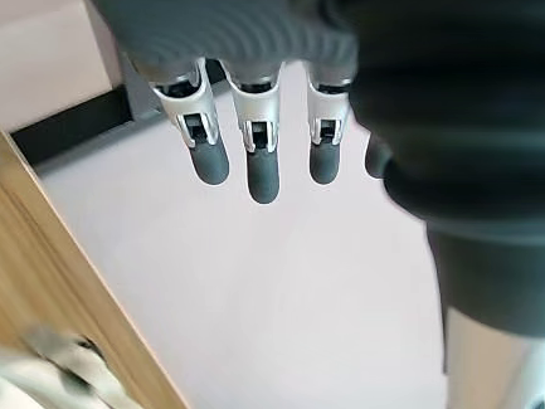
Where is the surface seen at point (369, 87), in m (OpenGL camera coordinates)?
(0.014, 0.016, -0.055)

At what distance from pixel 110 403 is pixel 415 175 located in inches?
5.81

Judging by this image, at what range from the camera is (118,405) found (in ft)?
0.492

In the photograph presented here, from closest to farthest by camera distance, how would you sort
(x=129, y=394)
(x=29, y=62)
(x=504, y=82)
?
(x=504, y=82) < (x=129, y=394) < (x=29, y=62)

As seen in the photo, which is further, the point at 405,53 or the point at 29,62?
the point at 29,62

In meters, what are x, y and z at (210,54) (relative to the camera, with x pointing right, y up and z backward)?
(-0.012, 0.029, -0.078)

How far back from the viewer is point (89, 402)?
137mm

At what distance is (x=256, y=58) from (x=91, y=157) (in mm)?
183

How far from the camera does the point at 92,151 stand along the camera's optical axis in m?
0.225

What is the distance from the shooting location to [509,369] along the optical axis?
58 millimetres

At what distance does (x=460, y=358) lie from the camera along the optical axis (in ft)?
0.213

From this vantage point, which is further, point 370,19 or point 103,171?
point 103,171

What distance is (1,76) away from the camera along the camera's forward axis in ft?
0.687

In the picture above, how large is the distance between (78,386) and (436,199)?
0.470ft

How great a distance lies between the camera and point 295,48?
7.2 cm

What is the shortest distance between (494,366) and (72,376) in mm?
140

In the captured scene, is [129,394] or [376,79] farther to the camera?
[129,394]

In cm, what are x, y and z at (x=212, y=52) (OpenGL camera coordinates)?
(-1.1, 2.9, -7.6)

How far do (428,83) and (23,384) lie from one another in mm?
155

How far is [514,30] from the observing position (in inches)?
1.59

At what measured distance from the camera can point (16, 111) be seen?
201 mm

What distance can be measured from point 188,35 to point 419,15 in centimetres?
4.2

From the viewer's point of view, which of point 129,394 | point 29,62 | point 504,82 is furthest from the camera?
point 29,62
